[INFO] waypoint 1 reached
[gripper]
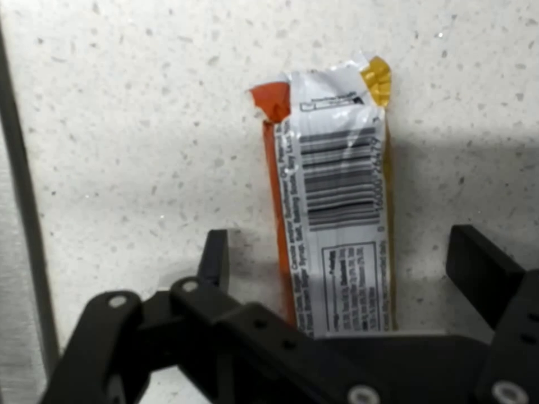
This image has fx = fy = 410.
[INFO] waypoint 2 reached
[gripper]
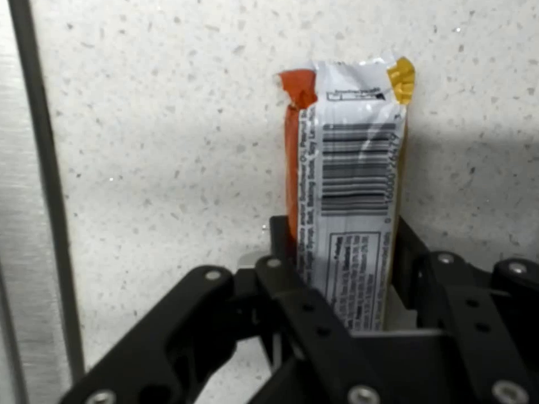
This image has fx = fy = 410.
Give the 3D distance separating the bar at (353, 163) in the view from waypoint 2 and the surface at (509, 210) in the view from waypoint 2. Roughly 7.7 centimeters in a straight line.
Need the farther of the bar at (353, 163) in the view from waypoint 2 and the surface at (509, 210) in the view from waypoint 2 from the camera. The surface at (509, 210) in the view from waypoint 2, by depth.
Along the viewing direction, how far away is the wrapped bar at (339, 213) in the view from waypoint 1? The wrapped bar at (339, 213) in the view from waypoint 1 sits about 13.4 centimeters away.
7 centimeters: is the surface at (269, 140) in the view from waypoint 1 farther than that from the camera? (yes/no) Yes.
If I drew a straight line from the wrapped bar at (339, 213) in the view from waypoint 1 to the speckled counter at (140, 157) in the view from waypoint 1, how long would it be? Around 7.9 centimeters.
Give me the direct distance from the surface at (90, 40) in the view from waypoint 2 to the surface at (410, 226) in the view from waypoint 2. About 14.5 centimeters apart.
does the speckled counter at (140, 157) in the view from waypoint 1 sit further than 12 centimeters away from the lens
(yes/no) Yes.
